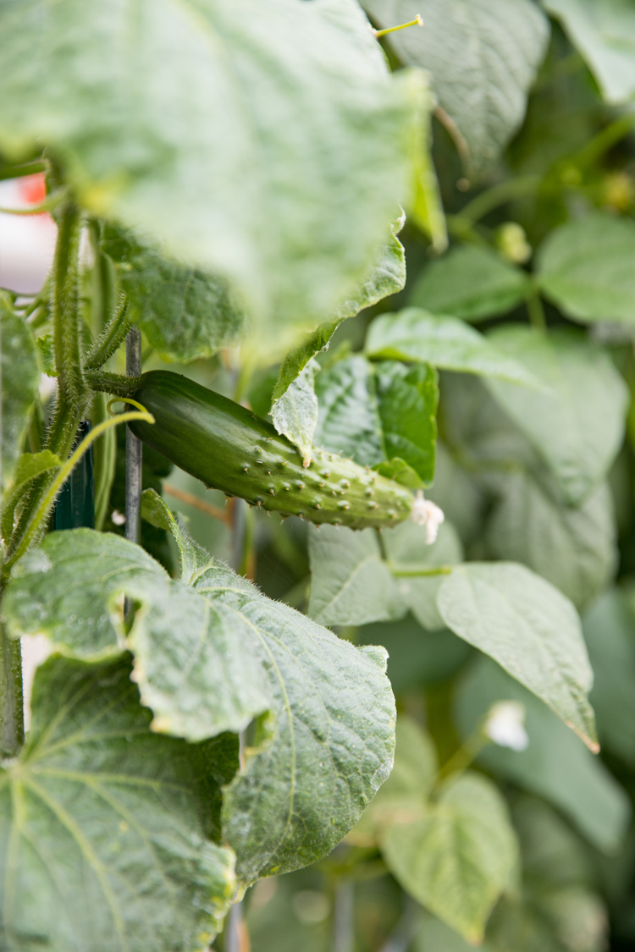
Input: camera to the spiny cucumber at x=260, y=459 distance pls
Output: 39.7 cm or so.
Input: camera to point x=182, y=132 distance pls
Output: 25.2 cm or so.
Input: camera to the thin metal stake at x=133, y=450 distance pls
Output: 40.6 cm or so.
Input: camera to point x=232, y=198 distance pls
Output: 24.7 cm or so.
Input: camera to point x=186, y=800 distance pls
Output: 33.6 cm or so.
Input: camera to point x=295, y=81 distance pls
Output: 26.7 cm or so.
